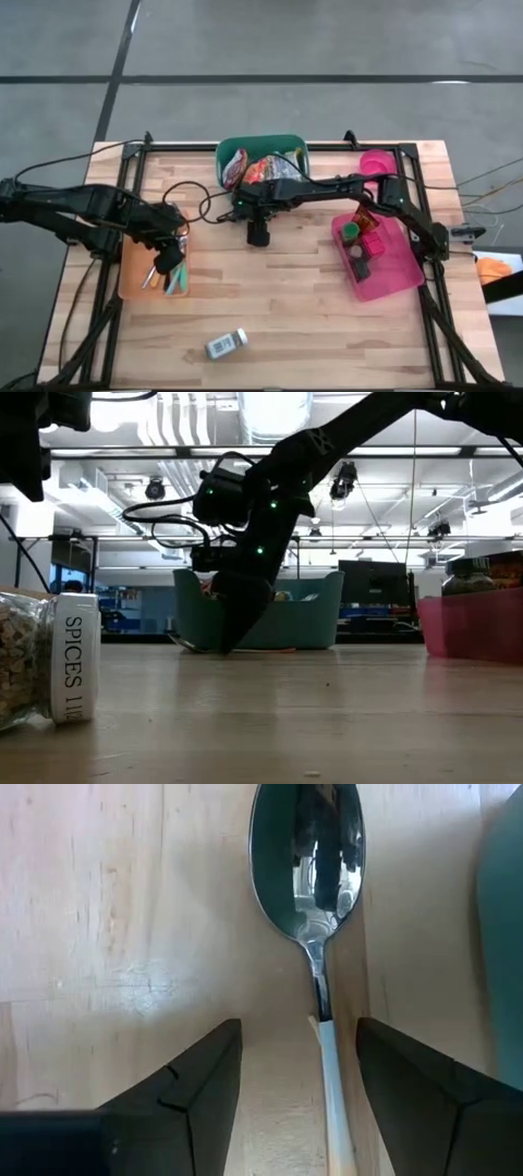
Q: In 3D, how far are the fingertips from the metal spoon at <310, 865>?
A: 5.1 centimetres
